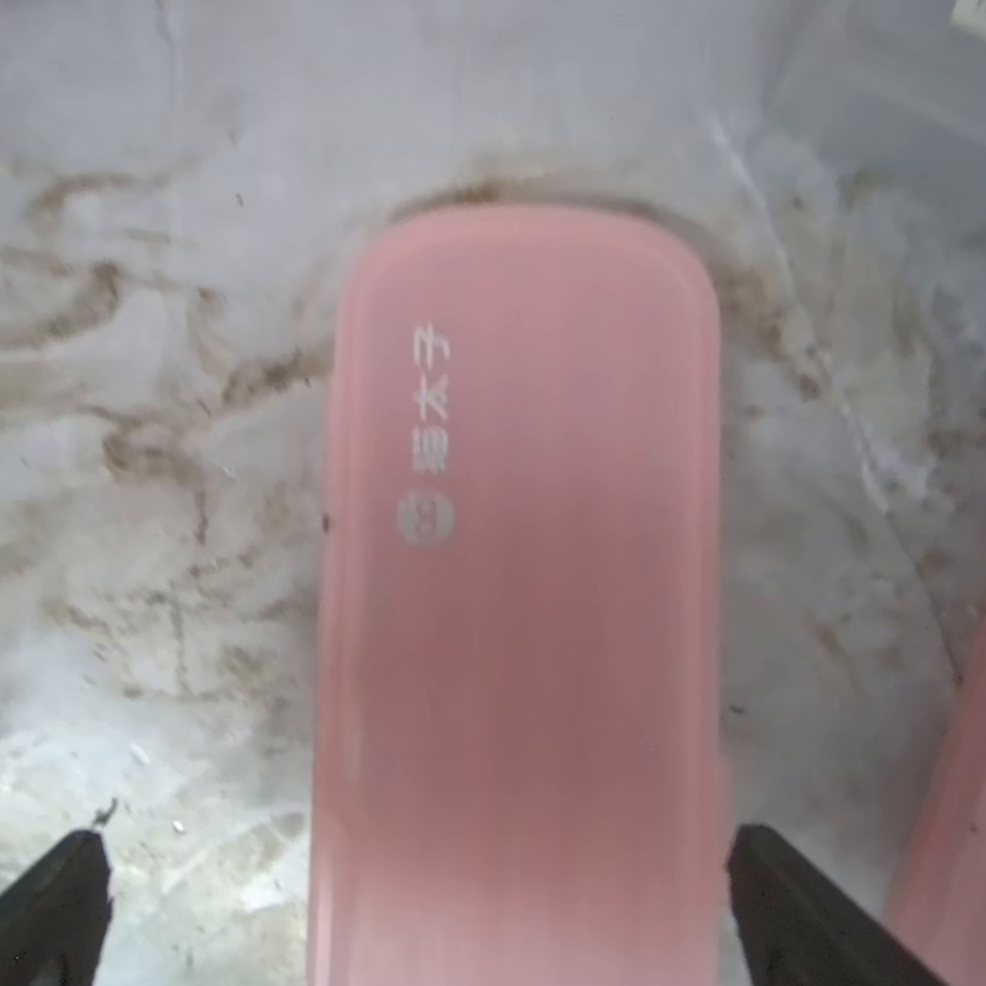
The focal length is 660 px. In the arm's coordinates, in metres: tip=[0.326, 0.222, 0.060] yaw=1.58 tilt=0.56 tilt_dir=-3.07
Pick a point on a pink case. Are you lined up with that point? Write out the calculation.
Pink case: at (517, 808)
Going straight down, the gripper lands at: (430, 805)
Gap right in the image ~ 0.015 m
Gap up in the image ~ 0.000 m
Image right, in the arm's axes = (cos(yaw), sin(yaw)) = (cos(1.58), sin(1.58)) = (-0.009, 1.000)
Image up, in the arm's axes = (-sin(yaw), cos(yaw)) = (-1.000, -0.009)
Move = gap right * image right + gap up * image up = 0.015 * (-0.009, 1.000) + 0.000 * (-1.000, -0.009) = (0.000, 0.015) m
Goal = tip + move = (0.326, 0.222) + (0.000, 0.015) = (0.326, 0.237) m
Distance to move = sqrt(0.000**2 + 0.015**2) = 0.015 m
Lined up (within 0.02 m)? 0.015 < 0.02, so yes
